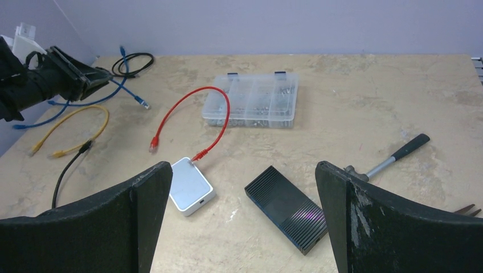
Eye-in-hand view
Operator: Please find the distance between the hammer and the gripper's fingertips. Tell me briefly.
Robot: Distance from the fingertips to the hammer: 41.9 cm.
